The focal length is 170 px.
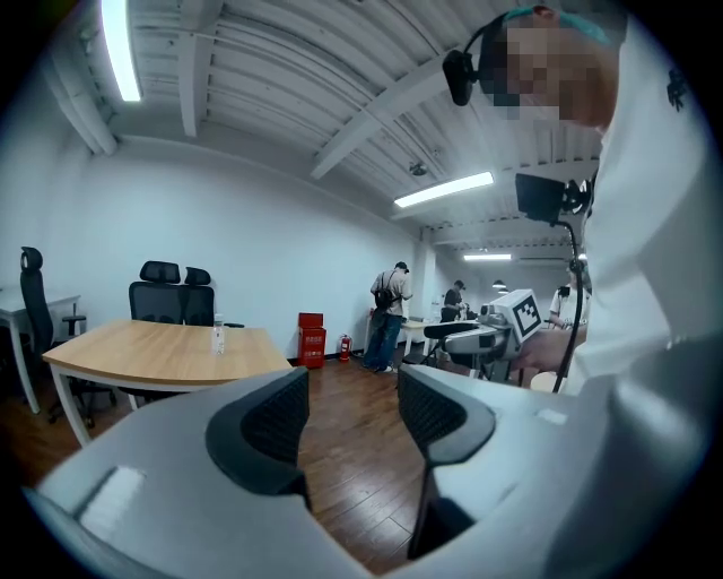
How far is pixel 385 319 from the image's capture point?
1773 millimetres

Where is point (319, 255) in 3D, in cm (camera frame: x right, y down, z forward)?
(-47.8, -37.9, 191.4)

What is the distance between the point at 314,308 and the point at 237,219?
1239 mm

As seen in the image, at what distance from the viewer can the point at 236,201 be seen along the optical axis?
1.351m

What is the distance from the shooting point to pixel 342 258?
2.105 meters

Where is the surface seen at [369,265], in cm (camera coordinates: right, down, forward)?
(13.0, -31.9, 236.8)

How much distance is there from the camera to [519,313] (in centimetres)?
21.0

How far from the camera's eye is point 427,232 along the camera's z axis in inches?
115.82

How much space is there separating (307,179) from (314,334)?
5.670 feet

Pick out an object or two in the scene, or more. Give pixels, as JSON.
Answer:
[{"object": "bottle", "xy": [218, 335]}]

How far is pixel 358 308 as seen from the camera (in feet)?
7.597

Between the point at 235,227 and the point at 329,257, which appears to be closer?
the point at 235,227

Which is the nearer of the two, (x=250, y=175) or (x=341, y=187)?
(x=250, y=175)

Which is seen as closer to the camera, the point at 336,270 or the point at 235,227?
the point at 235,227

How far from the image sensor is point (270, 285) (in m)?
1.633

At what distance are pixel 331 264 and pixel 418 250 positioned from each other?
177.2 cm

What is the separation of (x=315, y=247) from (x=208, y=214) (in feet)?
3.803

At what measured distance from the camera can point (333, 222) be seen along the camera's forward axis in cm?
198.4
